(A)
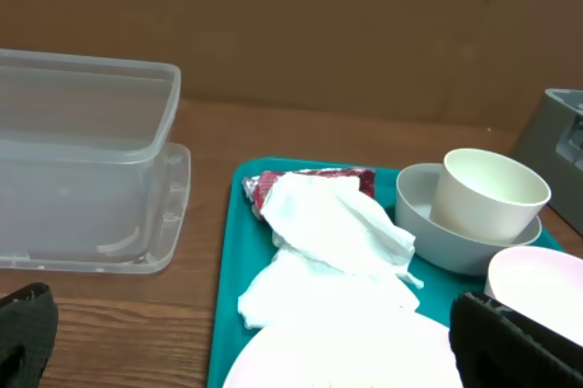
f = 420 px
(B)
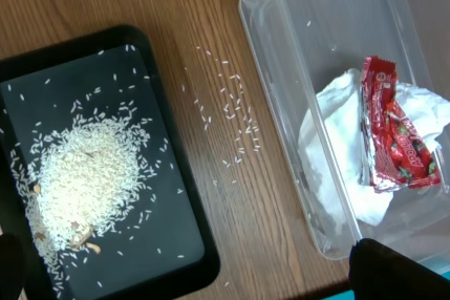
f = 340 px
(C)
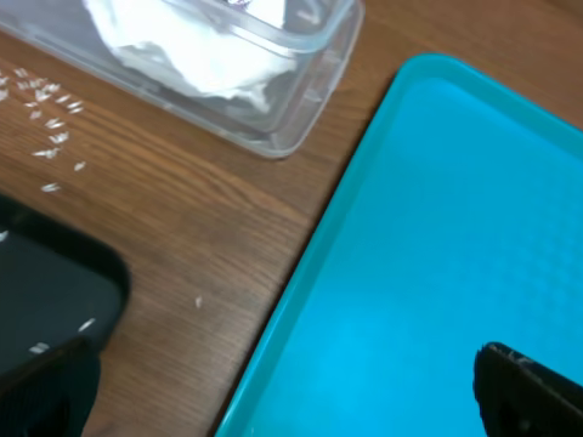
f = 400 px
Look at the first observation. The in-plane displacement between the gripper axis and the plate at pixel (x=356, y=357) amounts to 65 mm right and 156 mm down.
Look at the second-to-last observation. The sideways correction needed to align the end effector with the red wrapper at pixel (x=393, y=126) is 200 mm right.
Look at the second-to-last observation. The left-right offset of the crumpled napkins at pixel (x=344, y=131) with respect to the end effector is 158 mm right.
